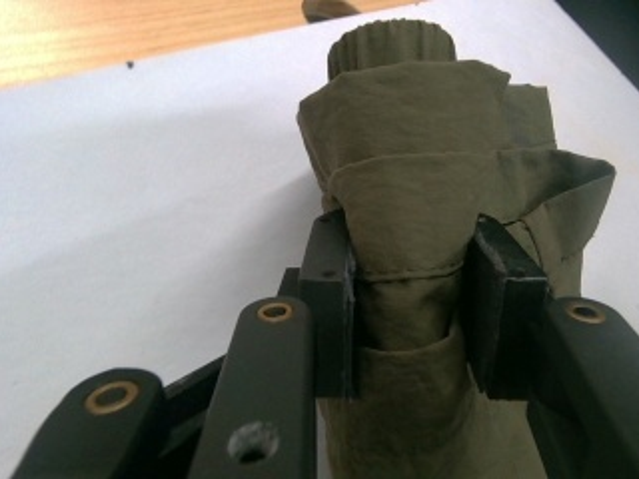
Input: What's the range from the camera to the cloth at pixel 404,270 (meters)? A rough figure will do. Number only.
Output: 0.09
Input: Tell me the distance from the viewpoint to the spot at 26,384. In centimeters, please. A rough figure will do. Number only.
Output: 12
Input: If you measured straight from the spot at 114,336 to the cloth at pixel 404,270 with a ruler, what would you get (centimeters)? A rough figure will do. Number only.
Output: 9
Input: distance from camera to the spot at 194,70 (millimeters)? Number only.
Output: 187
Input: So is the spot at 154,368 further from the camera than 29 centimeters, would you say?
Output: No
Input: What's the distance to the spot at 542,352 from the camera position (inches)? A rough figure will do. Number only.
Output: 3
